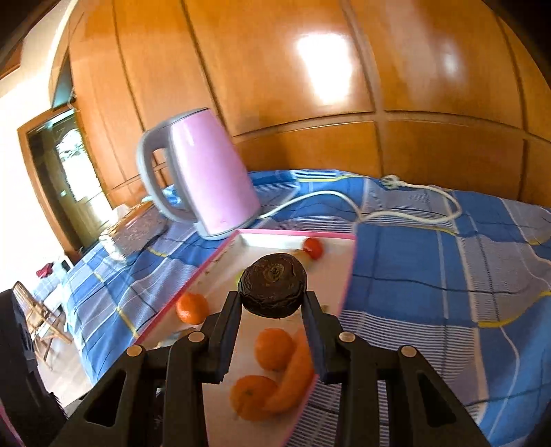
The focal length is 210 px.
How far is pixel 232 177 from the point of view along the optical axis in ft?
1.16

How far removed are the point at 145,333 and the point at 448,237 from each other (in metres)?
0.42

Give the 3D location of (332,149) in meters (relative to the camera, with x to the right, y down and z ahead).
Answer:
(0.135, -0.195, 0.417)

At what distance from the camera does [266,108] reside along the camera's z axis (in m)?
0.42

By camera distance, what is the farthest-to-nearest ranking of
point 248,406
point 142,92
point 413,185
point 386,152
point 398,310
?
1. point 142,92
2. point 386,152
3. point 413,185
4. point 398,310
5. point 248,406

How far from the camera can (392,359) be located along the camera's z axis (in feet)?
0.21

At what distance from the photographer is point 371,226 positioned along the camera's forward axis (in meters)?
0.28

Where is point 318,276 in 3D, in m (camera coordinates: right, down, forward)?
(0.057, 0.044, 0.246)

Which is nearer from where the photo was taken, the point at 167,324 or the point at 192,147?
the point at 167,324

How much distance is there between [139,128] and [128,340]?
2.514ft

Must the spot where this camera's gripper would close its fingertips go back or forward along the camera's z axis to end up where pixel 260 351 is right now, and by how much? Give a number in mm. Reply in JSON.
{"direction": "forward", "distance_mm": 28}

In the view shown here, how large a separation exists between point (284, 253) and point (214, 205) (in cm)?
25.5

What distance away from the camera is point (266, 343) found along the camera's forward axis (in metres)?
0.16

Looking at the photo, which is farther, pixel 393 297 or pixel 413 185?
pixel 413 185

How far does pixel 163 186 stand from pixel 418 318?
88.9 centimetres

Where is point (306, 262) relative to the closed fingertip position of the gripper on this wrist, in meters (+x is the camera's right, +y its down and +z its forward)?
(0.042, -0.008, 0.125)

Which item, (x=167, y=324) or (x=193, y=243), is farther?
(x=193, y=243)

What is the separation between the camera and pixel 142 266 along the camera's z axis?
399mm

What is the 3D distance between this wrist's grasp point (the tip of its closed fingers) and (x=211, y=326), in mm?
50

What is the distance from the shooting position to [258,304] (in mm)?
112

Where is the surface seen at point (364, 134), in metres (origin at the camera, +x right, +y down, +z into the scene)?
(0.191, -0.214, 0.365)

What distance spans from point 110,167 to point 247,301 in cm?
127.4

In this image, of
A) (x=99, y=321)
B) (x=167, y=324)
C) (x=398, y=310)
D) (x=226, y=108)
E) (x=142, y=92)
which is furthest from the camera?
(x=142, y=92)

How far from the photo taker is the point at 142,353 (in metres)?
0.06

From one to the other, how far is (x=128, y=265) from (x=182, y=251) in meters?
0.18

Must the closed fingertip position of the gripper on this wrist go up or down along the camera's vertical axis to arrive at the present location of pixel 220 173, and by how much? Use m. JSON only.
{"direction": "up", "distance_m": 0.148}

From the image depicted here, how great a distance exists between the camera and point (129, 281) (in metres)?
0.35
